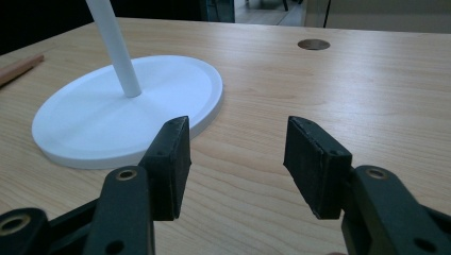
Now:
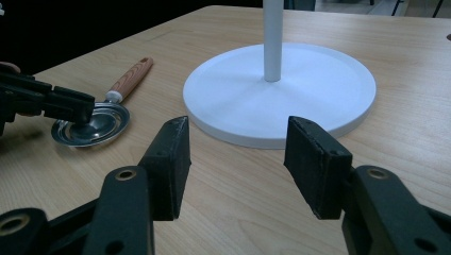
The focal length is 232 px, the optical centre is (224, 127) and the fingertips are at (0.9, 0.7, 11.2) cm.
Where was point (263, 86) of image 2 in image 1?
[123, 103]
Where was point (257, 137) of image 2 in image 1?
[100, 158]
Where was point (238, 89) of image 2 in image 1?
[97, 108]
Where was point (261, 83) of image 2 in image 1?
[121, 99]
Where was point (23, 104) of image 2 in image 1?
out of view
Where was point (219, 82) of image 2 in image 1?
[80, 102]
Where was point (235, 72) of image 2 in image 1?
[100, 90]
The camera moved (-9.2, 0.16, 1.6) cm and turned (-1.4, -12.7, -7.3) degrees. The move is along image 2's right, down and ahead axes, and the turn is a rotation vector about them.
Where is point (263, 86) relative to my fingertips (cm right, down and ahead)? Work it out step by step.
In image 1: (123, 103)
Lens distortion: small
Corrected for the turn = (123, 103) rotated by (1.4, 12.7, 7.3) degrees = (183, 90)
Parallax in x = 183 - 263 = -80 px
Pixels from centre = 183 - 224 = -41 px
Depth = (focal length · move right - pixels from centre · move ahead) / parallax = (232 · (-9.2) - (-41) · 1.6) / (-80) = (-2134.4 - (-65.6)) / (-80) = -2068.8 / (-80) = 25.9 cm
Right of the camera = (x - centre x) · depth / focal length = (263 - 224) · 25.9 / 232 = 4.4 cm
Down from the camera = (y - centre y) · depth / focal length = (86 - 127) · 25.9 / 232 = -4.6 cm
Offset = (right, down, depth) - fingertips = (4.4, -4.6, 25.9) - (0.9, 0.7, 11.2) = (3.5, -5.3, 14.7) cm
Is that point where the fingertips would close? no
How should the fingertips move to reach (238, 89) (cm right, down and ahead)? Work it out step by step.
In image 1: (97, 108)
Lens distortion: small
Corrected for the turn = (97, 108) rotated by (1.4, 12.7, 7.3) degrees = (160, 93)
Parallax in x = 160 - 238 = -78 px
Pixels from centre = 160 - 224 = -64 px
Depth = (focal length · move right - pixels from centre · move ahead) / parallax = (232 · (-9.2) - (-64) · 1.6) / (-78) = (-2134.4 - (-102.4)) / (-78) = -2032 / (-78) = 26.1 cm
Right of the camera = (x - centre x) · depth / focal length = (238 - 224) · 26.1 / 232 = 1.6 cm
Down from the camera = (y - centre y) · depth / focal length = (89 - 127) · 26.1 / 232 = -4.3 cm
Offset = (right, down, depth) - fingertips = (1.6, -4.3, 26.1) - (0.9, 0.7, 11.2) = (0.7, -5.0, 14.9) cm
Is that point where the fingertips would close? no
